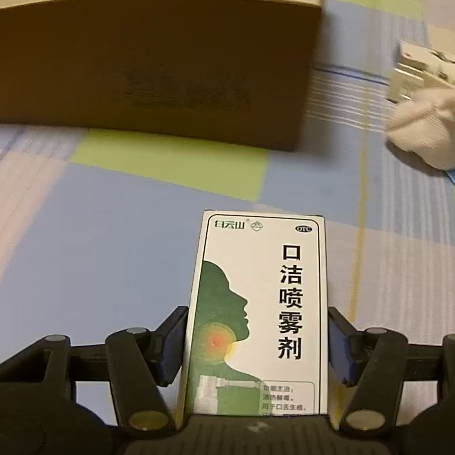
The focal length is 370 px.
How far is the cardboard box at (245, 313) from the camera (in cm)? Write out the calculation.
Actual span ≈ 4.9 cm
Edges: (190, 312), (327, 316)
Apparent span = sqrt((327 - 190)^2 + (316 - 312)^2) = 137 px
Distance from the camera = focal length * actual span / apparent span = 370 * 4.9 / 137 = 13.2 cm
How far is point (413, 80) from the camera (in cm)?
28.9
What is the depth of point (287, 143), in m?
0.26
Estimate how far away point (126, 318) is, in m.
0.20
